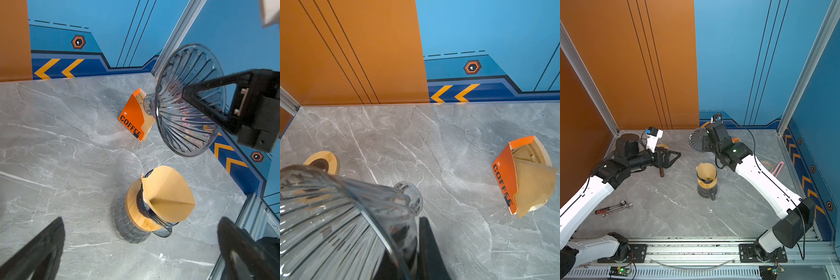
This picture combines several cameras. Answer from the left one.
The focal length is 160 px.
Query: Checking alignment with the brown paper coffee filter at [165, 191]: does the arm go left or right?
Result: right
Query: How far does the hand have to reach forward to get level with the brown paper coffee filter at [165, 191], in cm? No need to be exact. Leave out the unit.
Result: 18
